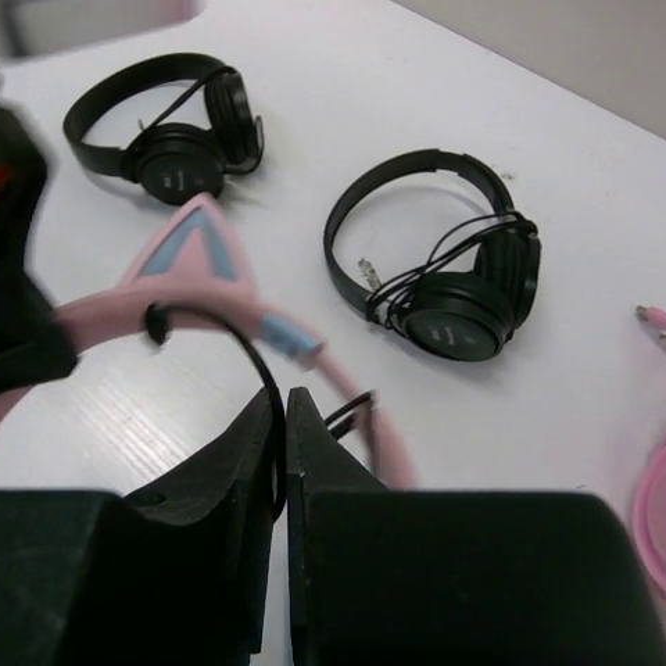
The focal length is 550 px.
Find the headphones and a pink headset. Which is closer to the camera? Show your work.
Headphones: pixel (179, 160), depth: about 39.8 cm
Pink headset: pixel (196, 264), depth: about 20.8 cm
Compare the depths: 20.8 < 39.8
Answer: pink headset
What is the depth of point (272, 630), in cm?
6.8
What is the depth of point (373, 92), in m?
0.521
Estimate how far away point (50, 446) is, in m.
0.347
